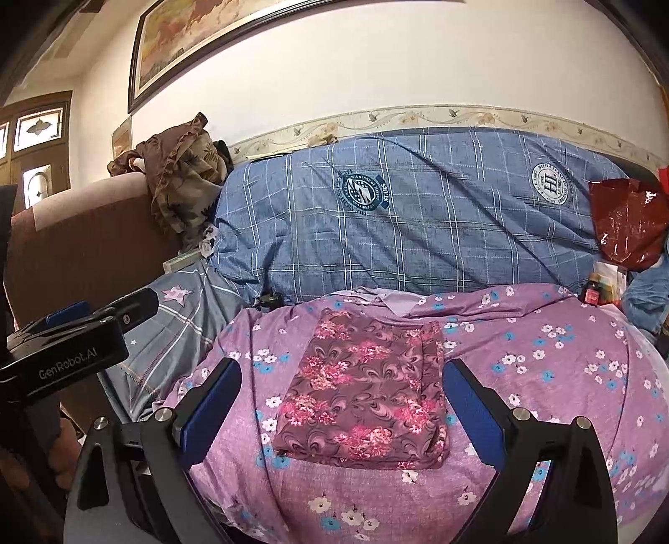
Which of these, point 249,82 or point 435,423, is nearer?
point 435,423

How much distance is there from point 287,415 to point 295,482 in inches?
3.65

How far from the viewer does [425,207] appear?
590 mm

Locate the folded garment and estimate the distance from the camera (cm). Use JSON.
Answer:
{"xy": [363, 391], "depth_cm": 31.9}

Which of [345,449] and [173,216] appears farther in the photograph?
[173,216]

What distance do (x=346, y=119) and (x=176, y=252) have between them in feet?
2.565

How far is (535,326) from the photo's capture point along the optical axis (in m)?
0.408

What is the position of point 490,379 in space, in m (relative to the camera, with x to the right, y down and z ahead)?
(0.233, 0.143, 0.330)

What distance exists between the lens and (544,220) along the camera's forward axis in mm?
474

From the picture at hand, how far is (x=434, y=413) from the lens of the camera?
0.274 meters

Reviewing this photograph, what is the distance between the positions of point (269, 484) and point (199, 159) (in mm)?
926

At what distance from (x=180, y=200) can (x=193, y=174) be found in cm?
9.7

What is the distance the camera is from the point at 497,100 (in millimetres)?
624

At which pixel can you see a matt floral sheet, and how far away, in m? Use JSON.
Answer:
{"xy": [544, 376], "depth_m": 0.291}

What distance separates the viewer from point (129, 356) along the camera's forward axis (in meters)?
0.380

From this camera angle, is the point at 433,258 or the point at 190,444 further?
the point at 433,258

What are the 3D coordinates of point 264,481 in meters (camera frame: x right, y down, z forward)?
(-0.096, 0.247, 0.248)

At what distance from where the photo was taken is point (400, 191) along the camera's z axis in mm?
605

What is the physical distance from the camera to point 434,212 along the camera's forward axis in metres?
0.584
